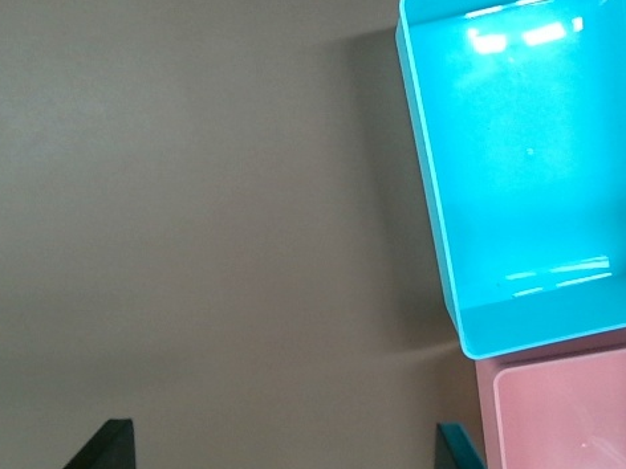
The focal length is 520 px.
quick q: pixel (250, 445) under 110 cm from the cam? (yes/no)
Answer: yes
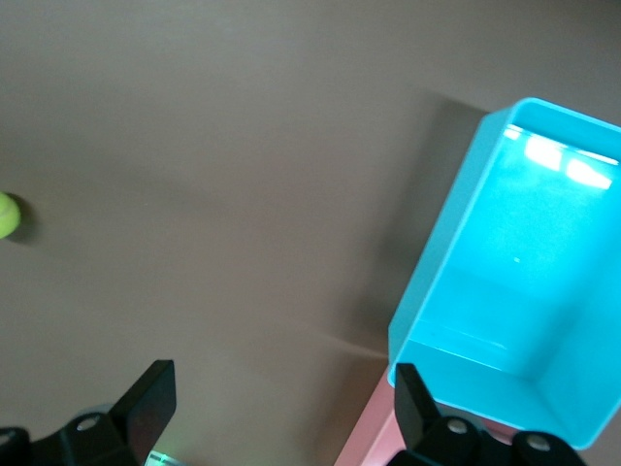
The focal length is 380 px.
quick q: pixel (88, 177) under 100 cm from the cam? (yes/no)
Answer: yes
